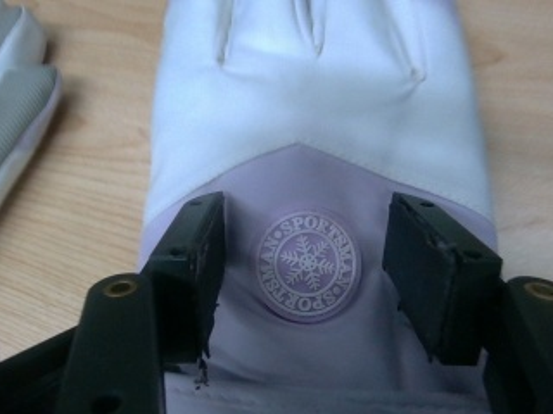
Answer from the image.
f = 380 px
How far away does pixel (374,338) sit from the point where this was shot? 9.1cm.
Report the depth value at pixel (133,25). 18.3cm.
How far away from the viewer does pixel (82,59) sit? 18.0cm.
Is pixel (318,121) set back farther from the camera than pixel (73,87)? Answer yes or no. No.
Report the depth value at pixel (502,43). 14.4cm.
Give the depth of pixel (218,238) relative to the camera. 9.1cm.
